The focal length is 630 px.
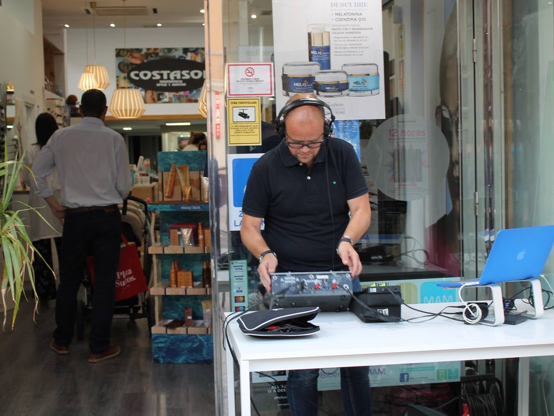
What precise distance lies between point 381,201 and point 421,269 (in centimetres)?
42

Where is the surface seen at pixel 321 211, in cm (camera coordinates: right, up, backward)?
(18, -1, -252)

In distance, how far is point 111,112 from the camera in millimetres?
9900

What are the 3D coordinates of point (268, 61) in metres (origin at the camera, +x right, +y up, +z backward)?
(-0.04, 0.72, -3.12)

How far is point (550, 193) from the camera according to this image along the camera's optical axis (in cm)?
291

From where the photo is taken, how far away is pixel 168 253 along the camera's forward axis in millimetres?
4258

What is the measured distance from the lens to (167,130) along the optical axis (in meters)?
15.3

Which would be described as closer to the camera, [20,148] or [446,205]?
[446,205]

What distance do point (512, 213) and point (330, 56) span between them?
122 cm

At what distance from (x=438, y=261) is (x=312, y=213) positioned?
1100 mm

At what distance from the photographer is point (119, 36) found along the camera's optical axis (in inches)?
498

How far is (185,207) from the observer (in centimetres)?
422

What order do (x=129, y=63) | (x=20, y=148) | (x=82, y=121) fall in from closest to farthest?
(x=82, y=121)
(x=20, y=148)
(x=129, y=63)

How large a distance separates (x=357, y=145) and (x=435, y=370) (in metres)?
1.24

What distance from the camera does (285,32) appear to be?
313cm

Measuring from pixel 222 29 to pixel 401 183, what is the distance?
3.93ft

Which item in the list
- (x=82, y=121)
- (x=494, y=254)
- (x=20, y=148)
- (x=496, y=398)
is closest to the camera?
(x=494, y=254)

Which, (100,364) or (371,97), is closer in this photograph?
(371,97)

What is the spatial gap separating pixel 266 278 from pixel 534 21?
6.17ft

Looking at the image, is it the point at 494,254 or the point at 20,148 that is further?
the point at 20,148

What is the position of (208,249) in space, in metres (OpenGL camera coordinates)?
(-0.45, -0.28, -4.18)

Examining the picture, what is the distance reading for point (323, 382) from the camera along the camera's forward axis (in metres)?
3.20

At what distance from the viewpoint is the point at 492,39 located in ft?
10.6
